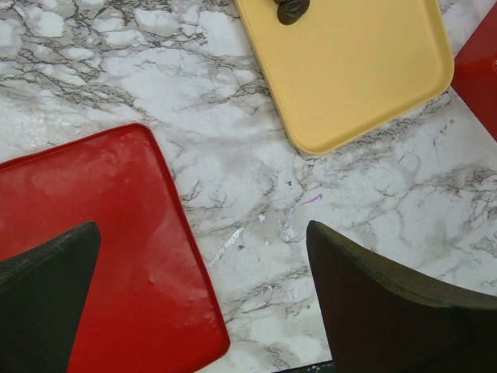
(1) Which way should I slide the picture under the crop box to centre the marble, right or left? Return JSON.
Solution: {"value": "right"}
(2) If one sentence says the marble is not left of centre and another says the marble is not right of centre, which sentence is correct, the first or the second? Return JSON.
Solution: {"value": "the second"}
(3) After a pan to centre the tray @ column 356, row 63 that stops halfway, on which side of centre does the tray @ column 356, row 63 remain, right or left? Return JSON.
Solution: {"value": "right"}
